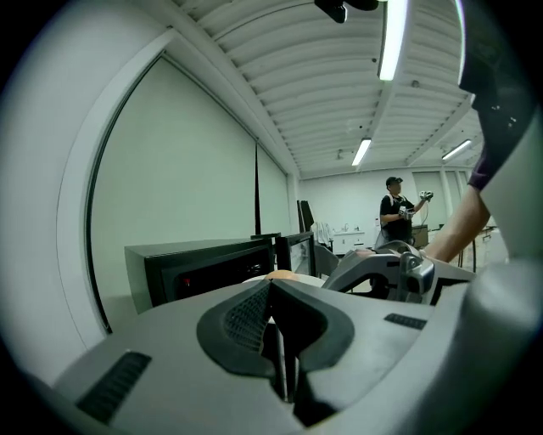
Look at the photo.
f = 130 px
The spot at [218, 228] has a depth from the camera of 45.9 in.
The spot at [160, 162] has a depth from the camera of 25.5 in.
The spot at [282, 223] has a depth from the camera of 110.1 in.
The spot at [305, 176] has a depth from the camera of 171.1 in.
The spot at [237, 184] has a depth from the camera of 58.4 in.
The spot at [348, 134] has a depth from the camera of 88.8 in.
